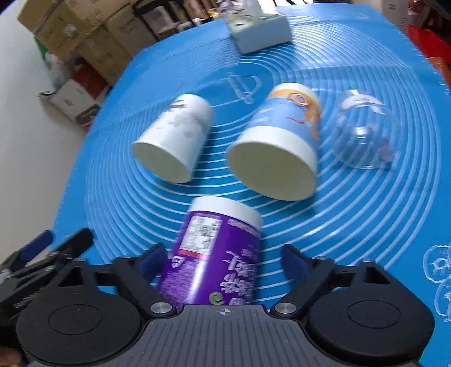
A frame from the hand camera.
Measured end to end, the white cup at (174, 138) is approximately 9.6 centimetres.
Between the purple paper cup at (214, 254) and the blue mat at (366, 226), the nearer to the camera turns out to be the purple paper cup.
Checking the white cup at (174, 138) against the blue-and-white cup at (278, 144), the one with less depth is the blue-and-white cup.
